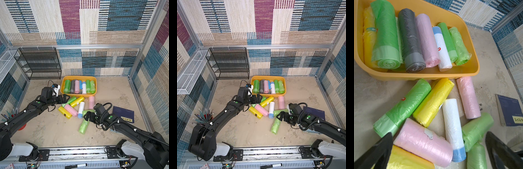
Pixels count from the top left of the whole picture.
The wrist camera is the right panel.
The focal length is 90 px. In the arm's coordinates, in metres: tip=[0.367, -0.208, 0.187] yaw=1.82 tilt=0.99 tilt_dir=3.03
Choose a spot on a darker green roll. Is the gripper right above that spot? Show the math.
Darker green roll: at (404, 104)
Where the gripper would land: (411, 132)
Error right in the picture ≈ -0.021 m
Error up in the picture ≈ 0.053 m
Picture right, in the arm's axes = (cos(yaw), sin(yaw)) = (cos(1.82), sin(1.82)) = (-0.247, 0.969)
Picture up, in the arm's axes = (-sin(yaw), cos(yaw)) = (-0.969, -0.247)
Move = error right · picture right + error up · picture up = -0.021 · (-0.247, 0.969) + 0.053 · (-0.969, -0.247) = (-0.046, -0.033) m
New position = tip + move = (0.367, -0.208) + (-0.046, -0.033) = (0.321, -0.241) m
Distance to move = √((-0.046)² + (-0.033)²) = 0.057 m
Lined up (within 0.02 m)? 0.057 ≥ 0.02, so no
